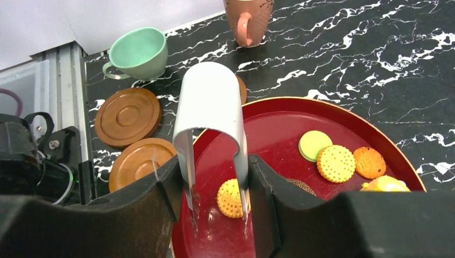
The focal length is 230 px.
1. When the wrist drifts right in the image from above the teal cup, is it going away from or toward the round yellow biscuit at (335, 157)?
toward
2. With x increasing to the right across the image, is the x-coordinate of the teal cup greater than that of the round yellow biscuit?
no
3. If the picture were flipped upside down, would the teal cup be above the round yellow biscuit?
no
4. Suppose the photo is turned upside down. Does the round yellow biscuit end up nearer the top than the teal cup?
yes
